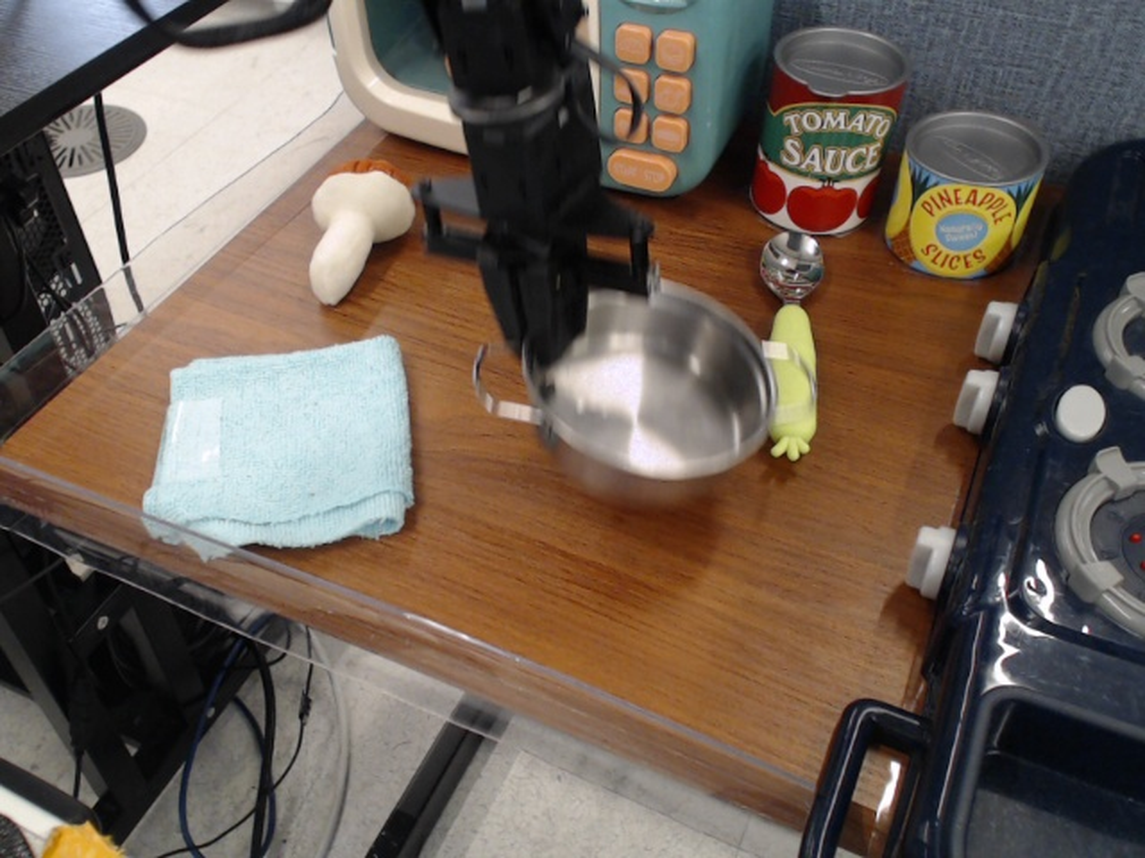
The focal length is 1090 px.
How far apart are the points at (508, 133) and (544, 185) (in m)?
0.023
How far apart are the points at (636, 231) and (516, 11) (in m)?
0.082
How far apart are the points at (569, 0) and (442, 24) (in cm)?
4.3
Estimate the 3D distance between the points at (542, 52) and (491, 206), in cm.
5.9
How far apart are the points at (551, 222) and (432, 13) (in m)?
0.079
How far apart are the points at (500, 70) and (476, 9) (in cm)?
2.0
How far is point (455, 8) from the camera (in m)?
0.345
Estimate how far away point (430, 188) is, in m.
0.415
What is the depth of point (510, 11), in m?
0.341
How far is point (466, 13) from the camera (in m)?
0.345
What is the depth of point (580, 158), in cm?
39.8
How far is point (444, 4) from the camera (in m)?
0.345
